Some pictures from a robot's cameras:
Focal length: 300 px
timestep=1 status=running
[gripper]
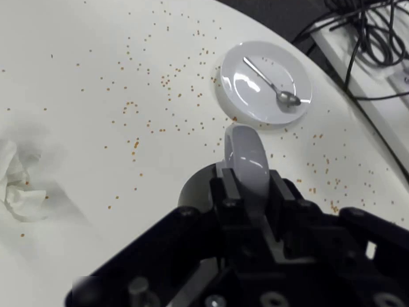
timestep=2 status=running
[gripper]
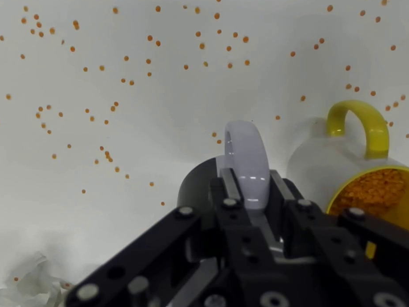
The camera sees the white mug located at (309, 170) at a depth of 26.7 cm.
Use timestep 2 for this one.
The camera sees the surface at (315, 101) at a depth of 29.3 cm.
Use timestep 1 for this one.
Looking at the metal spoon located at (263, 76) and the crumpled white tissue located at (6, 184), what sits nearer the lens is the crumpled white tissue.
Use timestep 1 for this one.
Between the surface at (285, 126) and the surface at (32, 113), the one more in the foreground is the surface at (32, 113).
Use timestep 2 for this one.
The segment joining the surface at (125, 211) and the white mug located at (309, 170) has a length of 19.1 cm.
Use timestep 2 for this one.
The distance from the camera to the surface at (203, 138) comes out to 30.1 cm.
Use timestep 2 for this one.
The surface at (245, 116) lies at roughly 29.6 cm from the camera.
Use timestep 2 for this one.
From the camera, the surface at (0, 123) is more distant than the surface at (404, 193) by 4.2 cm.
